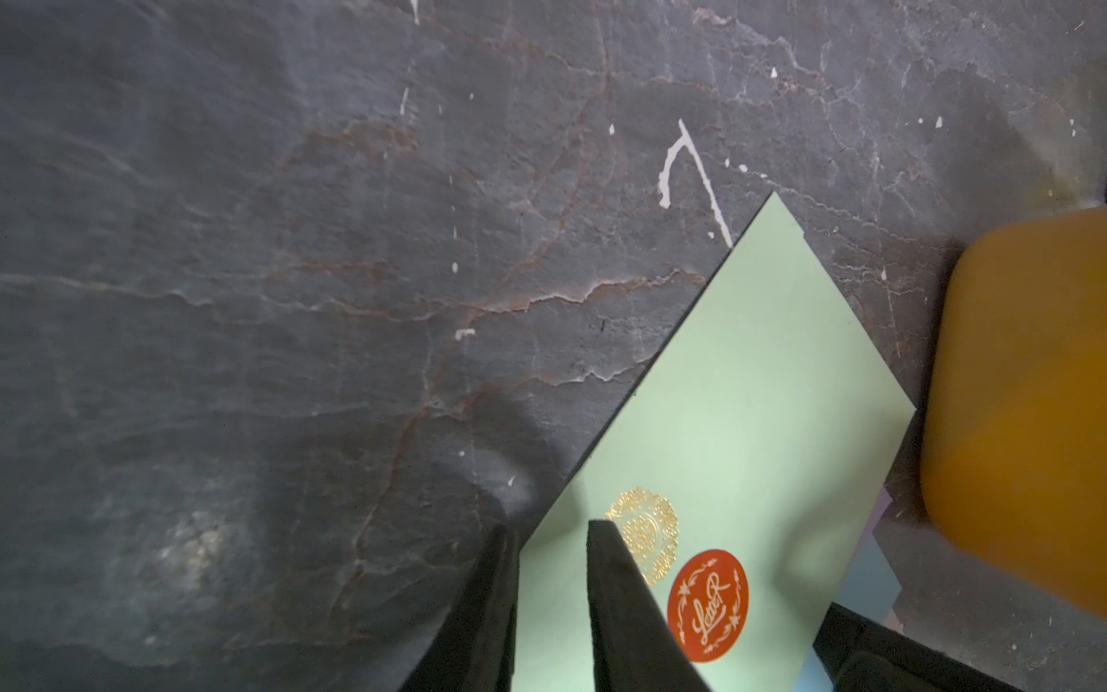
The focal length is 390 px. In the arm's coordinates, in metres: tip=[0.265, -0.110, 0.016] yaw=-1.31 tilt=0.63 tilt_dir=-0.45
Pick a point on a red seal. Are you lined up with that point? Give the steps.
Red seal: at (709, 597)
Spot straight below the gripper: (544, 541)
Offset right in the picture ≈ 0.055 m
Offset up in the picture ≈ -0.028 m
Picture right, in the arm's axes = (cos(yaw), sin(yaw)) = (cos(-1.31), sin(-1.31)) = (0.258, -0.966)
Picture up, in the arm's axes = (-sin(yaw), cos(yaw)) = (0.966, 0.258)
Move = offset right × picture right + offset up × picture up = 0.055 × (0.258, -0.966) + (-0.028) × (0.966, 0.258) = (-0.013, -0.060) m
Target = tip + move = (0.265, -0.110) + (-0.013, -0.060) = (0.252, -0.170) m
Distance to move = √((-0.013)² + (-0.060)²) = 0.061 m
Lined up (within 0.02 m)? 0.061 ≥ 0.02, so no
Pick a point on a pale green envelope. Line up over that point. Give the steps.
Pale green envelope: at (759, 426)
Spot straight below the gripper: (544, 541)
Offset right in the picture ≈ 0.078 m
Offset up in the picture ≈ 0.020 m
Picture right, in the arm's axes = (cos(yaw), sin(yaw)) = (cos(-1.31), sin(-1.31)) = (0.258, -0.966)
Picture up, in the arm's axes = (-sin(yaw), cos(yaw)) = (0.966, 0.258)
Move = offset right × picture right + offset up × picture up = 0.078 × (0.258, -0.966) + 0.020 × (0.966, 0.258) = (0.039, -0.070) m
Target = tip + move = (0.265, -0.110) + (0.039, -0.070) = (0.304, -0.180) m
Distance to move = √(0.039² + (-0.070)²) = 0.080 m
Lined up already (within 0.02 m)? 0.080 ≥ 0.02, so no
